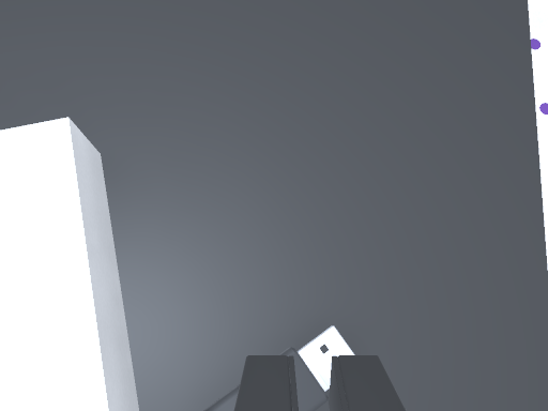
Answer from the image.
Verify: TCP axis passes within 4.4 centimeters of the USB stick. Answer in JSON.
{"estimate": true}
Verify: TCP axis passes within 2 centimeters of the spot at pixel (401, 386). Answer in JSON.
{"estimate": false}
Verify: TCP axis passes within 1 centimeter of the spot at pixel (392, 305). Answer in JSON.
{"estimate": false}
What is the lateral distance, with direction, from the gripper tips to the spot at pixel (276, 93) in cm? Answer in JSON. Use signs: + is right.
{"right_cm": -0.5}
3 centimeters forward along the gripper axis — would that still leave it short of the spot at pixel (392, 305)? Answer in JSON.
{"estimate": true}
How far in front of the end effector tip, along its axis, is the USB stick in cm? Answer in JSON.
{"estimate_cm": 2.5}
